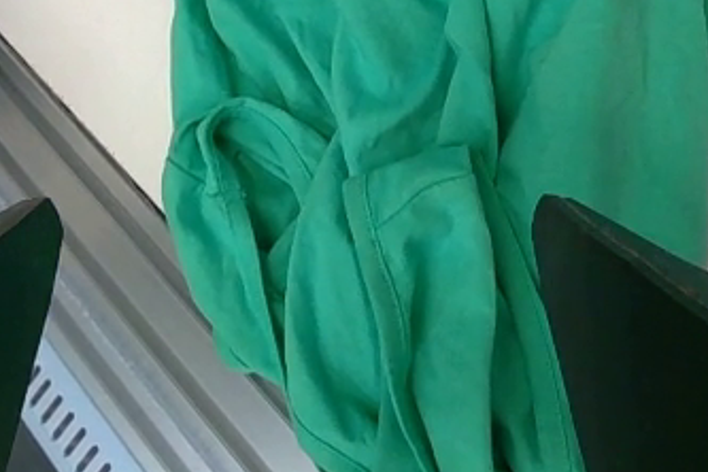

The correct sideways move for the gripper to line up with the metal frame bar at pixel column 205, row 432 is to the left.
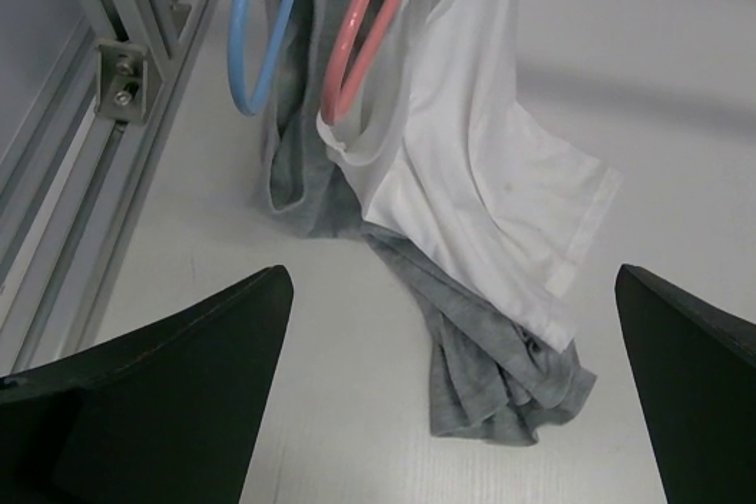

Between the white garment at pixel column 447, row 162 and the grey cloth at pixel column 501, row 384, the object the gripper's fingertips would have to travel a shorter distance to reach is the grey cloth.
